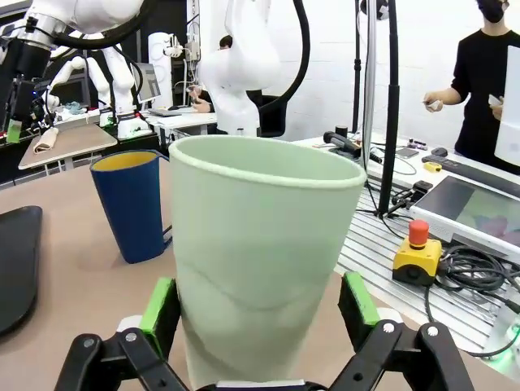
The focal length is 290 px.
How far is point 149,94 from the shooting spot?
248.0 cm

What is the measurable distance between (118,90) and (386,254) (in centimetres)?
167.1

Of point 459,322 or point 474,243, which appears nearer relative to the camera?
point 459,322

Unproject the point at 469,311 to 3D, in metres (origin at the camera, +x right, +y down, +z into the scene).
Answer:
(0.357, 0.187, 0.387)

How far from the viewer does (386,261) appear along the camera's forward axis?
54.1 centimetres

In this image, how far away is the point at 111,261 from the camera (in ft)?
1.051

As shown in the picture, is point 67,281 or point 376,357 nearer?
point 376,357

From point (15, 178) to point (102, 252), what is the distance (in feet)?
15.329

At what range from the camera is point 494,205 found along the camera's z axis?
0.611 m

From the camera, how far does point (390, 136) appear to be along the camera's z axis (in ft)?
1.774

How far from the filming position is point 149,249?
322 mm

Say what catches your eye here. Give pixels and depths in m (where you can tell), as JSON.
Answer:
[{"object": "blue mug", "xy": [131, 204], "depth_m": 0.287}, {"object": "mint-green tumbler", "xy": [264, 236]}, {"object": "bench", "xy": [74, 278], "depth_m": 0.288}]

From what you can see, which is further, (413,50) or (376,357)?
(413,50)

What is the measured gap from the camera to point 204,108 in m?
2.293

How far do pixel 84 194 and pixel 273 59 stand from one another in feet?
1.659

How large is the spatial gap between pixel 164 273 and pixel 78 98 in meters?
4.704

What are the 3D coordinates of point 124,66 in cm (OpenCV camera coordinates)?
(-80.5, -80.5, 149.9)

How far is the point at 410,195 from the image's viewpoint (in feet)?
2.413
